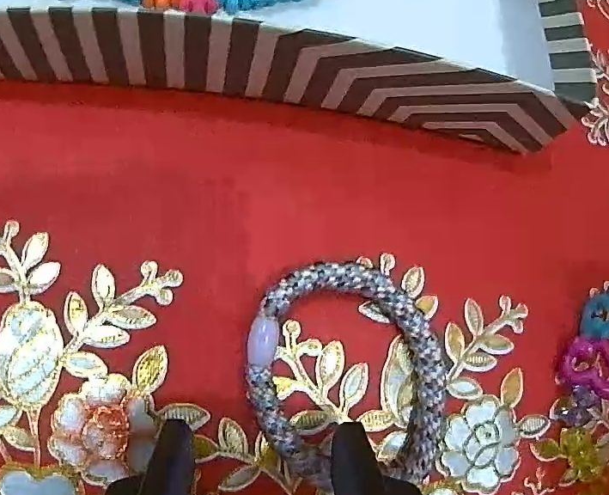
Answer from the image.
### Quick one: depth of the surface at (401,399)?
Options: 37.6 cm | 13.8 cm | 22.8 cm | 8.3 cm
13.8 cm

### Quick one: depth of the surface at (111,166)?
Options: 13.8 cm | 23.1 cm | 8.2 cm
13.8 cm

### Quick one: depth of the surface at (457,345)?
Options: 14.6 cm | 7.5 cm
14.6 cm

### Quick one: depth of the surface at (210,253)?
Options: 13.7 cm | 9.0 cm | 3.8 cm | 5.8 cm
13.7 cm

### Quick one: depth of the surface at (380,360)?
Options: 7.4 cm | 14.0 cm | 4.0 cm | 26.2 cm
14.0 cm

